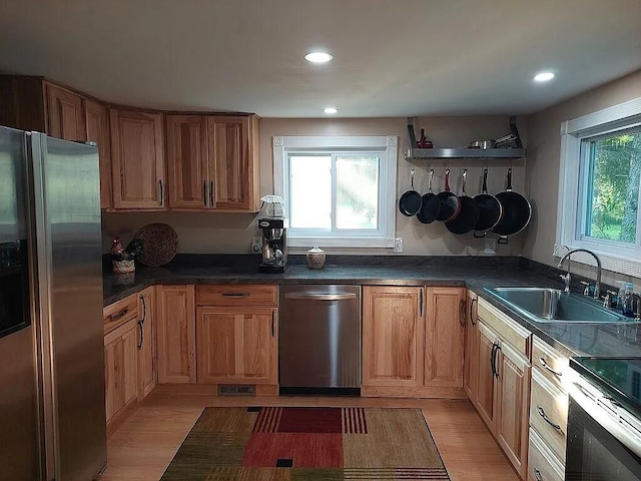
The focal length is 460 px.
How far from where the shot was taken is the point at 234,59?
2.16m

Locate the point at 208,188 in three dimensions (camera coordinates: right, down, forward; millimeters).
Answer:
(-850, -393, 3535)

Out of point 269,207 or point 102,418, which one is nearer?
point 102,418

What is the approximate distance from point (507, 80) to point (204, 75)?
164cm

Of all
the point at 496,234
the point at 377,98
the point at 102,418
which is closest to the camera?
the point at 102,418

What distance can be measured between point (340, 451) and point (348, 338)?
33.4 inches

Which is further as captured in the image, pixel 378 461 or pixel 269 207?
pixel 269 207

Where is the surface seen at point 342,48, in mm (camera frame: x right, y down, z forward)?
(92, -822, 1990)

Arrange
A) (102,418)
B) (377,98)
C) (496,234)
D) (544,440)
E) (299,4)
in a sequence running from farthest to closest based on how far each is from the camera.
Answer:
(496,234) → (377,98) → (102,418) → (544,440) → (299,4)

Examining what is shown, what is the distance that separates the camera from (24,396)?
5.84ft

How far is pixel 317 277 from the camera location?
3350 millimetres

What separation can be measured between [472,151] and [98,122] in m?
2.65

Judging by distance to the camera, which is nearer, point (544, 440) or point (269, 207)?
point (544, 440)

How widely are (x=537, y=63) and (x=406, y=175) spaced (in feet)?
5.36

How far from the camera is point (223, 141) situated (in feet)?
11.5

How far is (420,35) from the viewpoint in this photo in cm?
183

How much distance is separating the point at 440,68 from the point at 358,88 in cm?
57

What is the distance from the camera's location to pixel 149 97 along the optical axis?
2992 millimetres

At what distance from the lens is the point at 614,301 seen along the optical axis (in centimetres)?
242

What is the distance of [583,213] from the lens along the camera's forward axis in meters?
3.01

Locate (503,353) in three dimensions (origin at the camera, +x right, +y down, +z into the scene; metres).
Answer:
(0.99, 0.61, 2.51)

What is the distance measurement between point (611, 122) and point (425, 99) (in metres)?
1.07

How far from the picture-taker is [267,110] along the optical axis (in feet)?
11.3
